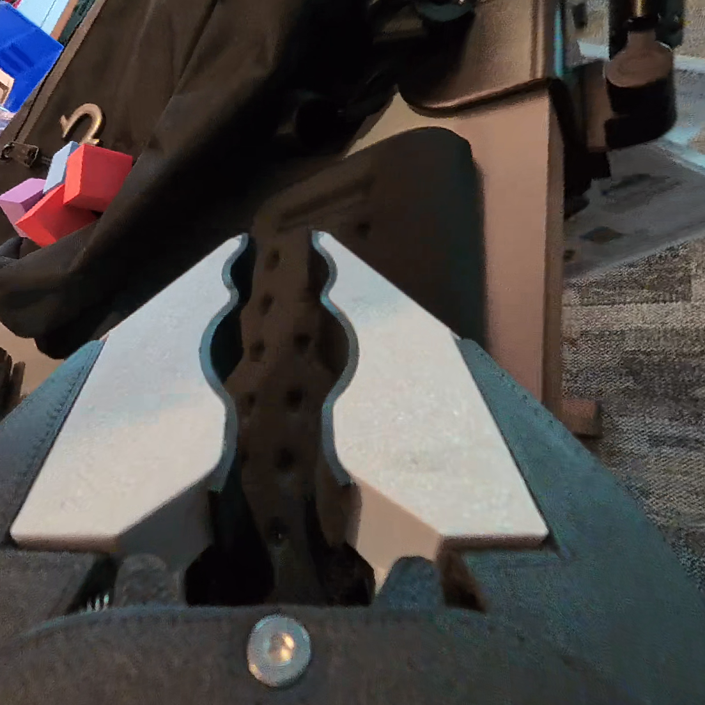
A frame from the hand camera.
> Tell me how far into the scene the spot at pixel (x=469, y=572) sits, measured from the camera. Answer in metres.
Approx. 0.065 metres
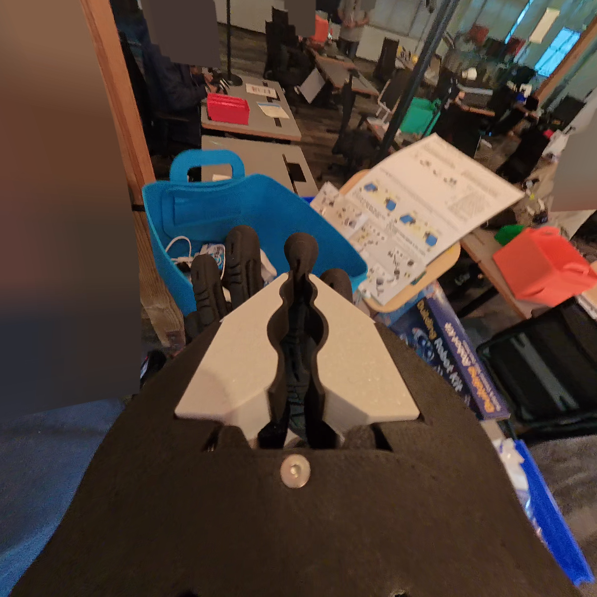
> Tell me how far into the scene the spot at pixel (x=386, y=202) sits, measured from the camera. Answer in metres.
Approx. 0.622 metres
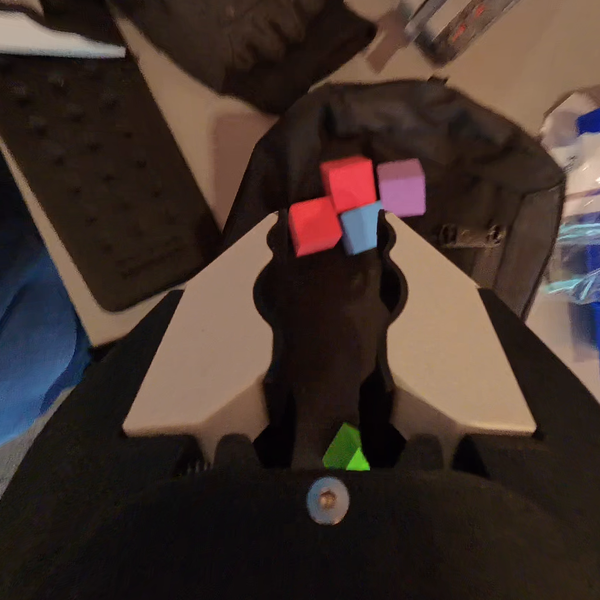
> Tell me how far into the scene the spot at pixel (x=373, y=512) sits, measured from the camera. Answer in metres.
Approx. 0.052 metres
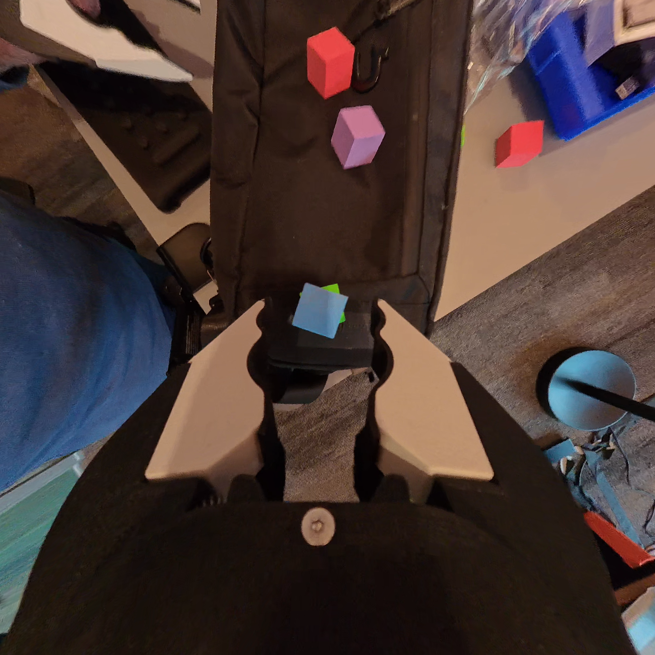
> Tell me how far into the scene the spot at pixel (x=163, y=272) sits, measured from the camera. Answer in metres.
Approx. 0.718 metres
